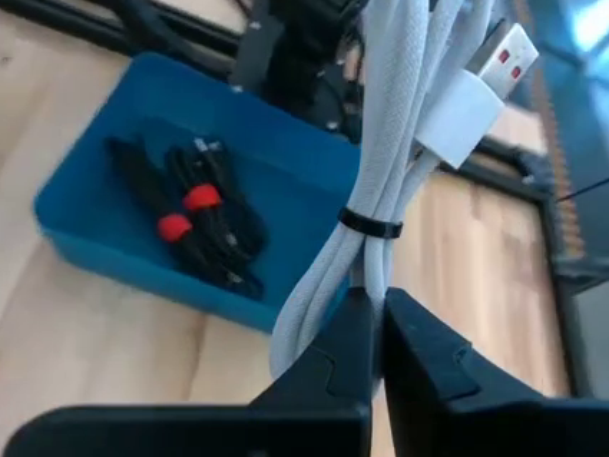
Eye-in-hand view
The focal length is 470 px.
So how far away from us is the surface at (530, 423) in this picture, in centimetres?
4 centimetres or so.
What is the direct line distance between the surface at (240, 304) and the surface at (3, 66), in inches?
approx 12 inches
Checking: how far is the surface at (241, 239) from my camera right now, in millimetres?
Somewhere near 404 millimetres.
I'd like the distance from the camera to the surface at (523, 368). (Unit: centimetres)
The depth is 48 centimetres.
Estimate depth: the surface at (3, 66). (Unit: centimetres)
Its depth is about 43 centimetres.
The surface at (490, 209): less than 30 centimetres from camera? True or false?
false
